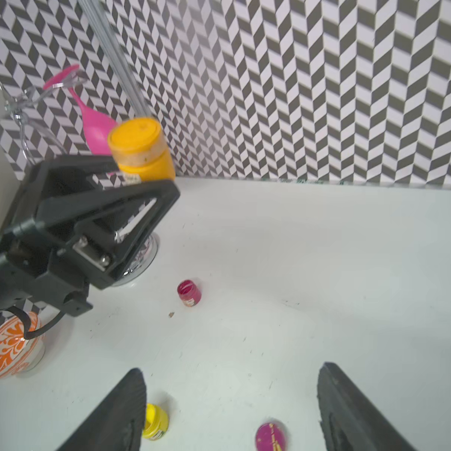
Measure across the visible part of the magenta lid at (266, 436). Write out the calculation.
True size ≈ 3.2 cm
Edges: (255, 436), (285, 436)
Size in the image = 285 − 255 = 30 px
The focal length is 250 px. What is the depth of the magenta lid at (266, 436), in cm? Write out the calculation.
Distance = focal length × true size ÷ size in the image = 250 × 3.2 ÷ 30 = 26.7 cm
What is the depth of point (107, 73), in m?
0.655
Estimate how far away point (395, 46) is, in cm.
35.5
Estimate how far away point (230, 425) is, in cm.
29.5
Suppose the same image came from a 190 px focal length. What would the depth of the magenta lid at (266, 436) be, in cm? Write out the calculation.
Distance = focal length × true size ÷ size in the image = 190 × 3.2 ÷ 30 = 20.3 cm
